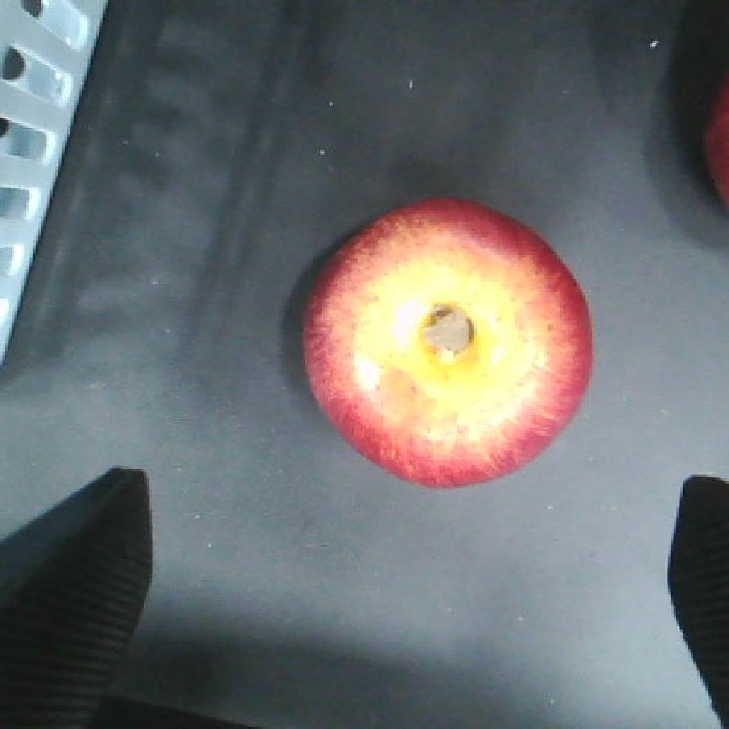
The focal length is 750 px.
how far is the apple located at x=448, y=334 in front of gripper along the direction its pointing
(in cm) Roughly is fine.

~7 centimetres

